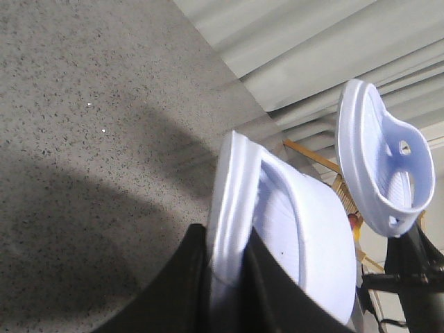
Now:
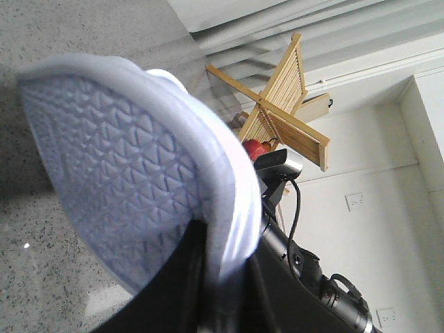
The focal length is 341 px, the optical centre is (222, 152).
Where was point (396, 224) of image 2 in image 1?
out of view
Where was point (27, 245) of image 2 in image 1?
hidden
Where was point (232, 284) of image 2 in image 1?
moved
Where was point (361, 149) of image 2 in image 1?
out of view
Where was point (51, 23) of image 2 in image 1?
[160, 121]
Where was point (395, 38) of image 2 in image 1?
out of view
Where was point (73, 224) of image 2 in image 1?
hidden
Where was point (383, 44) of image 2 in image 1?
out of view
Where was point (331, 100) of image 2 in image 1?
hidden
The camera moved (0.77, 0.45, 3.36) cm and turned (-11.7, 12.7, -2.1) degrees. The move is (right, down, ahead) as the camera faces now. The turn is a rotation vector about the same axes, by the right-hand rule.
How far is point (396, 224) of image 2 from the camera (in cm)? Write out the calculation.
In image 1: out of view, so can't triangulate
Estimated depth: about 168.7 cm
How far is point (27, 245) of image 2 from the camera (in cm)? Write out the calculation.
In image 1: hidden, so can't triangulate
Estimated depth: about 26.3 cm
